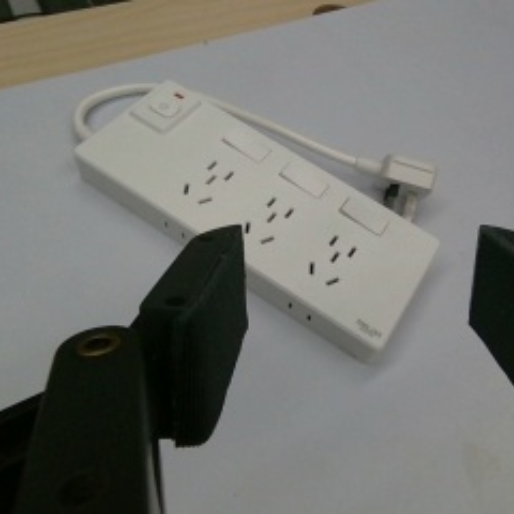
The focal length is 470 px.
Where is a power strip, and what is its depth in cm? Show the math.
Position in the image: (262, 215)
Endpoints: (115, 118), (408, 305)
Size in pixels = √((408 − 115)² + (305 − 118)²) = 348 px
True size ≈ 21.2 cm
Distance = focal length × true size / size in pixels = 470 × 21.2 / 348 = 28.6 cm
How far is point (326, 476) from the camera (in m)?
0.230
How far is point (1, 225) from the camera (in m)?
0.266
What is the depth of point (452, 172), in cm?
33.7
